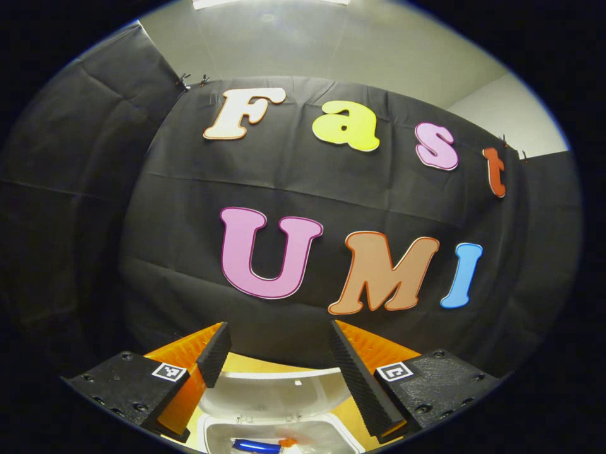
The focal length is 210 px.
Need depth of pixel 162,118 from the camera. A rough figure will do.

54 centimetres or so.

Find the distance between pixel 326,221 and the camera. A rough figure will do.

The camera is 54 centimetres from pixel 326,221.

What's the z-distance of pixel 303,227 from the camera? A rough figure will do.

It's about 54 centimetres away.

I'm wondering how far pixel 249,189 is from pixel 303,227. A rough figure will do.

The distance is about 20 centimetres.

